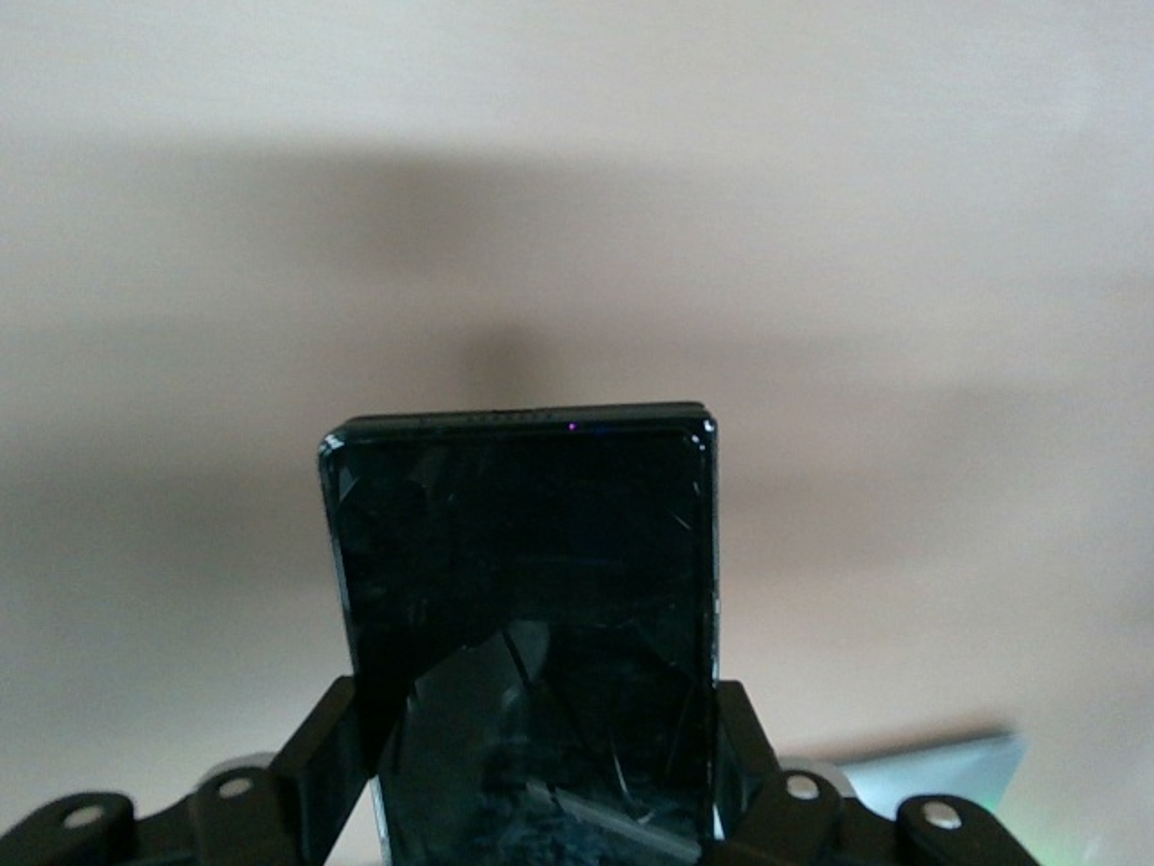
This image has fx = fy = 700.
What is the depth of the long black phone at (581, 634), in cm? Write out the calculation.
True size ≈ 7.1 cm
Edges: (348, 637), (714, 633)
Size in pixels = √((714 − 348)² + (637 − 633)²) = 366 px
Distance from the camera = focal length × true size ÷ size in pixels = 700 × 7.1 ÷ 366 = 13.6 cm
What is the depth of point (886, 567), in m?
0.34
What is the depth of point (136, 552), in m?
0.24
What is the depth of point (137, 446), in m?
0.22
